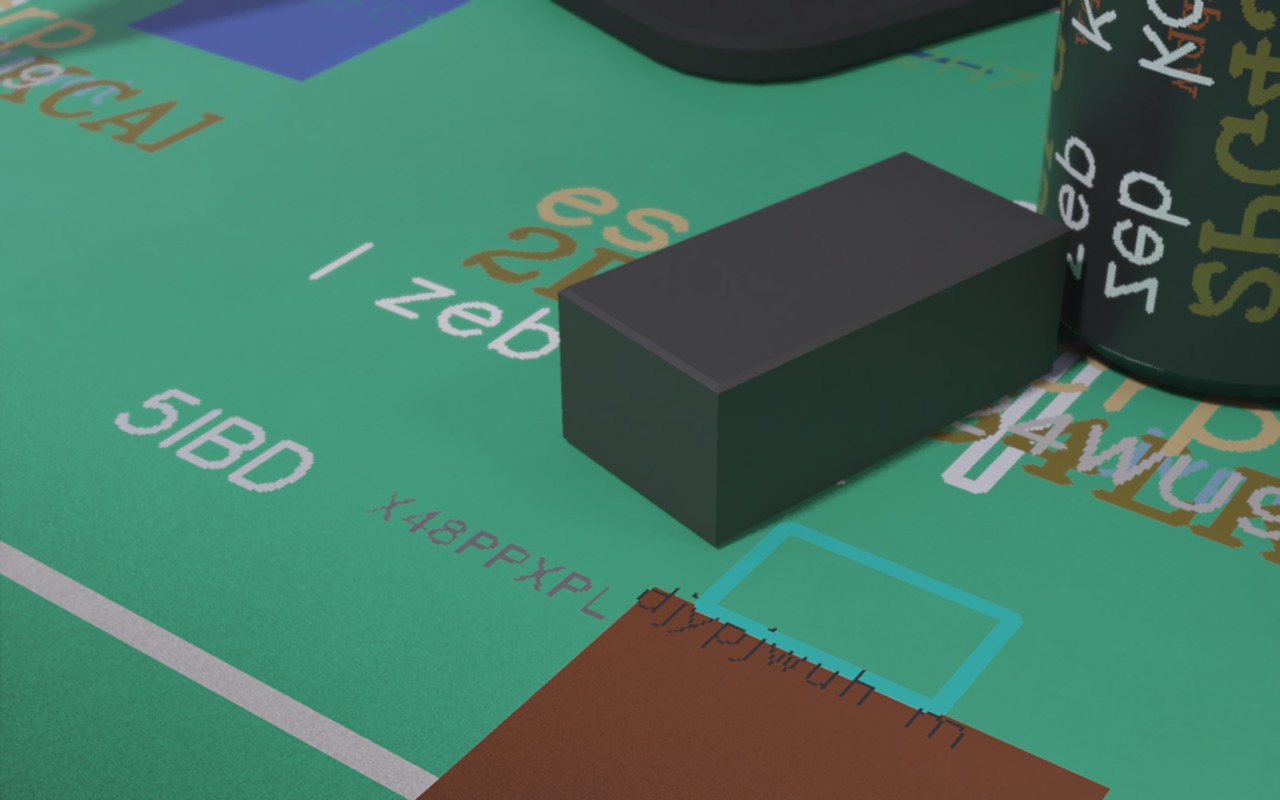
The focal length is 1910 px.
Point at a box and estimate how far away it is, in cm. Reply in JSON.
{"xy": [808, 340], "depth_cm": 24.7}
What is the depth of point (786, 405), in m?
0.248
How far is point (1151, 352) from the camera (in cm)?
27.7
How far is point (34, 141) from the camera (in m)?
0.358
